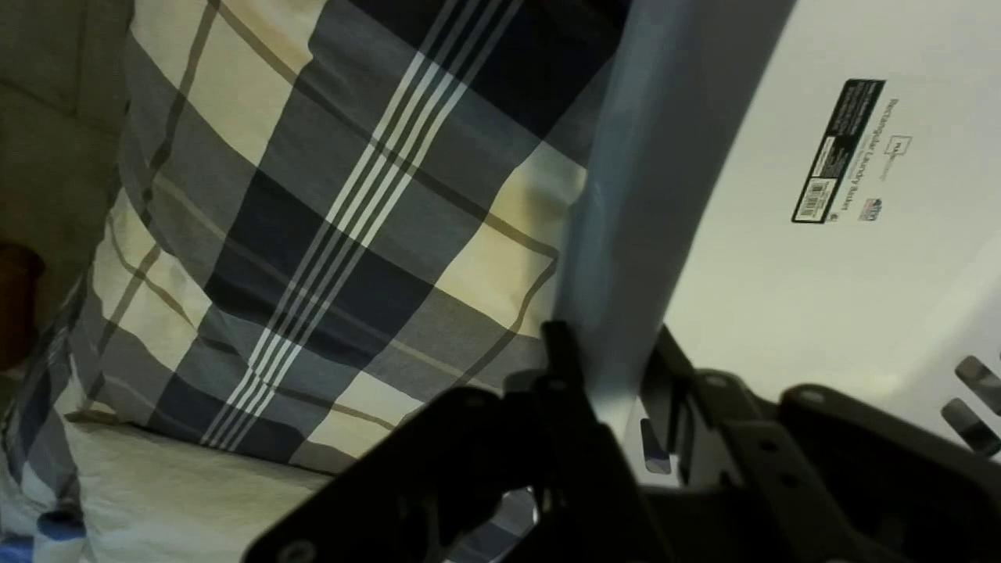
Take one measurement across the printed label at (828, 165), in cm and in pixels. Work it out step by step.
True span ≈ 10.0 cm
Edges: (804, 222), (866, 79)
Span in the image = √((866 − 804)² + (222 − 79)²) = 156 px
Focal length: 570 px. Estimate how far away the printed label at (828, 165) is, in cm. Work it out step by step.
Distance = focal length × true span / span in the image = 570 × 10.0 / 156 = 36.5 cm
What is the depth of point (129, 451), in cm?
65.1
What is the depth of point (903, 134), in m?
0.363
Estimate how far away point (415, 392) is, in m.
0.558
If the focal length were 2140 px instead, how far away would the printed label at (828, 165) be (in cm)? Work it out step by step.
Distance = focal length × true span / span in the image = 2140 × 10.0 / 156 = 137.2 cm
